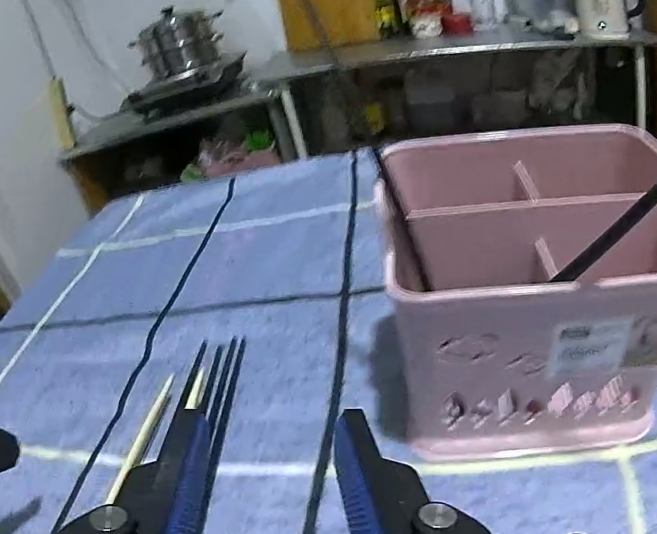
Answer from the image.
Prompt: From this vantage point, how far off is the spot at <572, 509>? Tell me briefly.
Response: 19.7 centimeters.

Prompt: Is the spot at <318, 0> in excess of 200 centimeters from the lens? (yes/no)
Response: no

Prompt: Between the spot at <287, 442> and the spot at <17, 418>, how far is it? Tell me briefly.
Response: About 24.1 centimeters.

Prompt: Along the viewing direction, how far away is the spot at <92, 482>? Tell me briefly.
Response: Looks like 26.8 centimeters.

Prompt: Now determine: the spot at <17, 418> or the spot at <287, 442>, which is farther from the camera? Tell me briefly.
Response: I'd go with the spot at <17, 418>.

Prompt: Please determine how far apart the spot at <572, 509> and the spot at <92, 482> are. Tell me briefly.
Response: Around 28.6 centimeters, point to point.

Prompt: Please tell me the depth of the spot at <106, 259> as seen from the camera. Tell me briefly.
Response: The depth is 53.9 centimeters.

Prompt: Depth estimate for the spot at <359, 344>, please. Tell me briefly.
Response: Approximately 33.2 centimeters.

